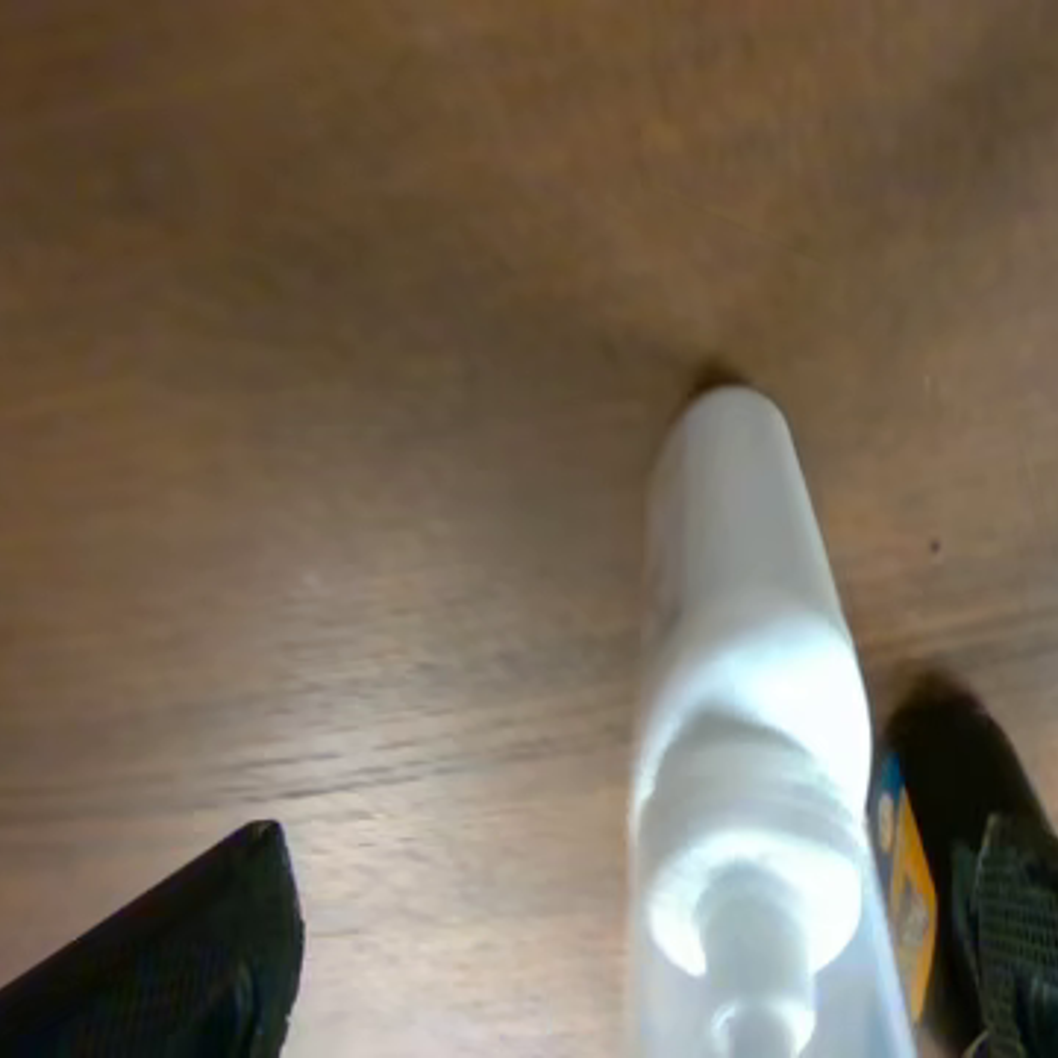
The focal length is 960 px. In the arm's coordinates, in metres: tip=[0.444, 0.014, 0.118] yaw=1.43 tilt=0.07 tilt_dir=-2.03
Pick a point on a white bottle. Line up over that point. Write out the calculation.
White bottle: pixel (762, 983)
Spot straight below the gripper: (651, 691)
Offset right in the picture ≈ 0.014 m
Offset up in the picture ≈ -0.013 m
Picture right, in the arm's axes = (cos(yaw), sin(yaw)) = (cos(1.43), sin(1.43)) = (0.140, 0.990)
Picture up, in the arm's axes = (-sin(yaw), cos(yaw)) = (-0.990, 0.140)
Move = offset right × picture right + offset up × picture up = 0.014 × (0.140, 0.990) + (-0.013) × (-0.990, 0.140) = (0.015, 0.012) m
Goal = tip + move = (0.444, 0.014) + (0.015, 0.012) = (0.459, 0.026) m
Length of the move = √(0.015² + 0.012²) = 0.019 m
Lined up before moving (within 0.02 m)? 0.019 < 0.02, so yes
